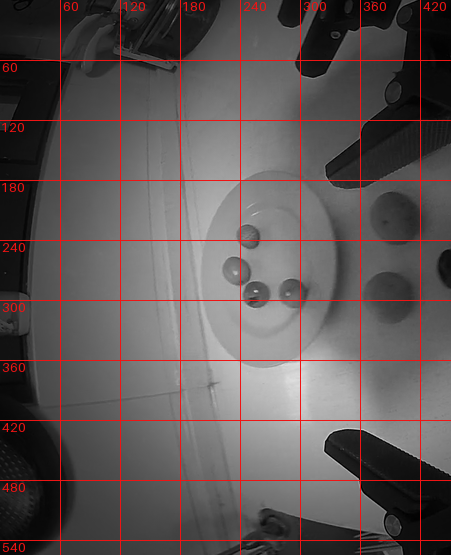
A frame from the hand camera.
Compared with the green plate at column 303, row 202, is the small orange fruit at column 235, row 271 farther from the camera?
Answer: Yes
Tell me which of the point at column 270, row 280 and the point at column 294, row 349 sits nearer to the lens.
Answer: The point at column 294, row 349
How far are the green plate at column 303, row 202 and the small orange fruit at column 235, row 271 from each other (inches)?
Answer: Around 4.4 in
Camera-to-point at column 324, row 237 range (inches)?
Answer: Around 10.6 in
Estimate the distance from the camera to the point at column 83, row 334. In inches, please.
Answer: Around 14.5 in
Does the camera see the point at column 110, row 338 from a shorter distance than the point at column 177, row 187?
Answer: Yes
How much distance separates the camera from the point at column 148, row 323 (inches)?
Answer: Around 16.8 in
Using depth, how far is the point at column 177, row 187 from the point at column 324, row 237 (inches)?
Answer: Around 12.8 in
